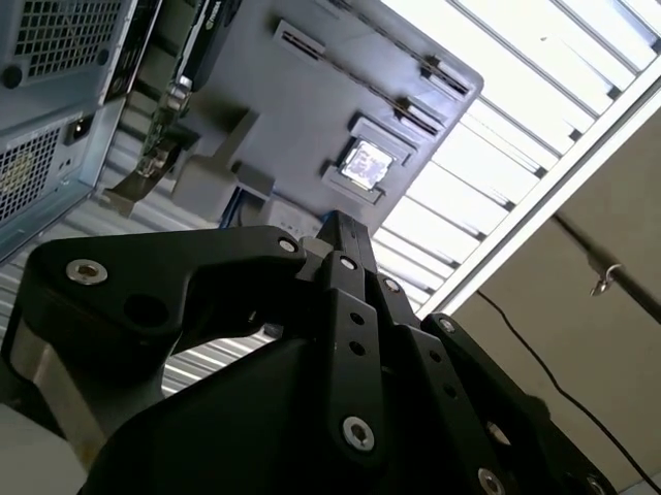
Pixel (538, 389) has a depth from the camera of 171.3 cm.
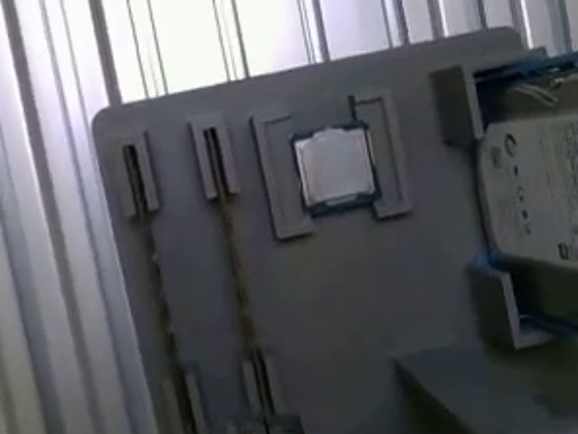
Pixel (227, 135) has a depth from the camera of 33.9 cm.
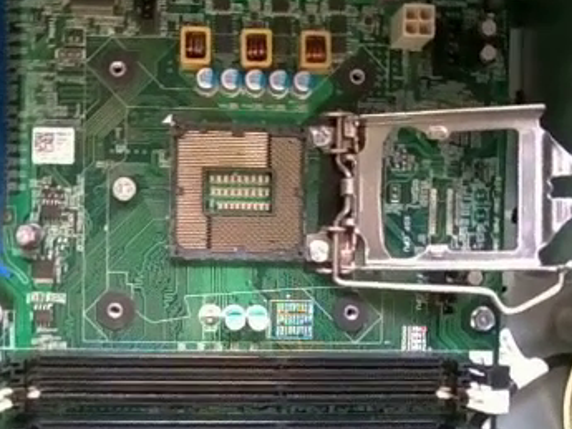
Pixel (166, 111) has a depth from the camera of 20.5 cm.
